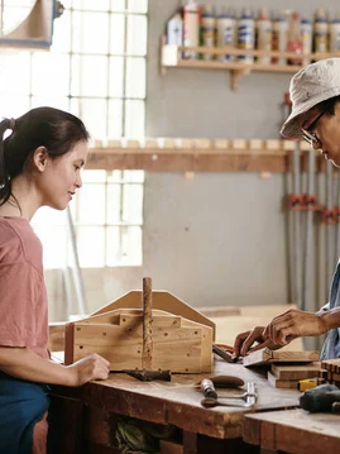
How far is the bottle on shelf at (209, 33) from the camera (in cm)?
614.8
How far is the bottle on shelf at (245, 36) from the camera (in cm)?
625.0
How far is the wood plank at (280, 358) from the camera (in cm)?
300.6
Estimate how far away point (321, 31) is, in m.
6.527
